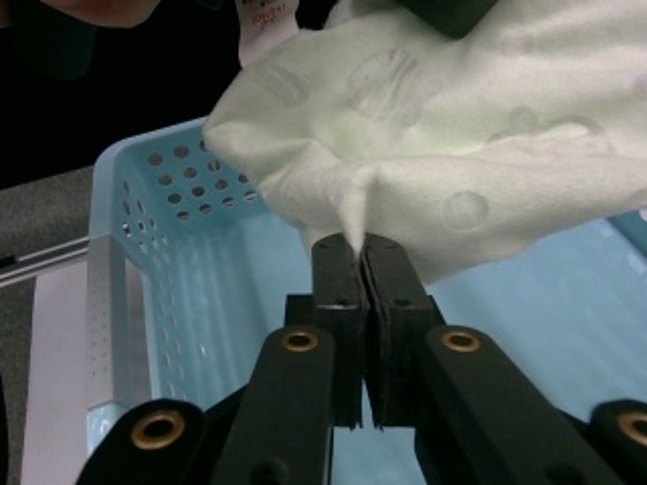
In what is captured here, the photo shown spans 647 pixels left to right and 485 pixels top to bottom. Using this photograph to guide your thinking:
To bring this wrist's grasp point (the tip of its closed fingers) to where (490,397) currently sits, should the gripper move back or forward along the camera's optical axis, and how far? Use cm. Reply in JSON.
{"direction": "back", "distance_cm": 5.6}

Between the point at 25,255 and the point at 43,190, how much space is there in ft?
0.832

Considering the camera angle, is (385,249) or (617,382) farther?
(617,382)

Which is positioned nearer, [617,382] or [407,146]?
[407,146]

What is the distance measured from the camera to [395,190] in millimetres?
103

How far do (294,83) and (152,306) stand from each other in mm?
141

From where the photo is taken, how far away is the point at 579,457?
1.82 inches

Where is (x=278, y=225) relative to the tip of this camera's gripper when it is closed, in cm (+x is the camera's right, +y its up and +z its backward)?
(-3.8, 1.8, -18.2)

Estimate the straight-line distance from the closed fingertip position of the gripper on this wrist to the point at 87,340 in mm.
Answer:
117

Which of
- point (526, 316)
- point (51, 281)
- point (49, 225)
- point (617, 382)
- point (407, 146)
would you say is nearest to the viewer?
point (407, 146)

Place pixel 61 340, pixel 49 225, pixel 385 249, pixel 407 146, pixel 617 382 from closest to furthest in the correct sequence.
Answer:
pixel 385 249 < pixel 407 146 < pixel 617 382 < pixel 61 340 < pixel 49 225

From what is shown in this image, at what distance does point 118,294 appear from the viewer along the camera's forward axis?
185 millimetres

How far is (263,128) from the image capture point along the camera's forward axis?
0.136 meters

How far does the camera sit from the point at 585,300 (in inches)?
9.54

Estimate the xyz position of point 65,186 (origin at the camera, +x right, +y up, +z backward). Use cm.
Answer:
(-78.8, 17.0, -132.1)

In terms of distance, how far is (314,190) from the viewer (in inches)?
4.63

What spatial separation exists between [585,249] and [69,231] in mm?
1282

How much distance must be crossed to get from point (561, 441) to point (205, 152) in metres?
0.235

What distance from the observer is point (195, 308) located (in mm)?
263

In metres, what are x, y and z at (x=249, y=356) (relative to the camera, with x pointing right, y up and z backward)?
(-0.041, -0.063, -0.242)

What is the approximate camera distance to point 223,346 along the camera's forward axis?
246 mm

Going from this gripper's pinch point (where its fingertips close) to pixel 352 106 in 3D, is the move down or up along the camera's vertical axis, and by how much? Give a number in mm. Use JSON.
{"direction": "up", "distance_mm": 46}

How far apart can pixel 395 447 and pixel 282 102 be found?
16.6 cm

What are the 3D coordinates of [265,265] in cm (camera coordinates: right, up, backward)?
(-3.7, -1.5, -27.7)

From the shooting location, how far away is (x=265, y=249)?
0.284 meters

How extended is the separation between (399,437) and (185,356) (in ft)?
0.391

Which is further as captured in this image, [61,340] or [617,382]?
[61,340]
